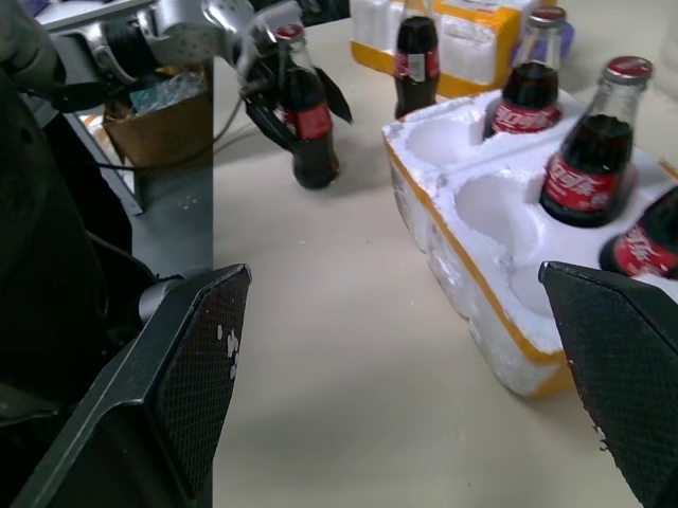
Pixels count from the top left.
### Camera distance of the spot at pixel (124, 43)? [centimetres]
44.0

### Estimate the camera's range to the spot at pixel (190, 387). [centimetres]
6.6

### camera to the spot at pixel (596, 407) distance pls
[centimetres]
7.9

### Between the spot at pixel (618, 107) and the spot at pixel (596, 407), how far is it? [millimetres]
271

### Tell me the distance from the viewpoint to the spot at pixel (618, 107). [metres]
0.274

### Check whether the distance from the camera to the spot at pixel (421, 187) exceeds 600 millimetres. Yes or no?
No.

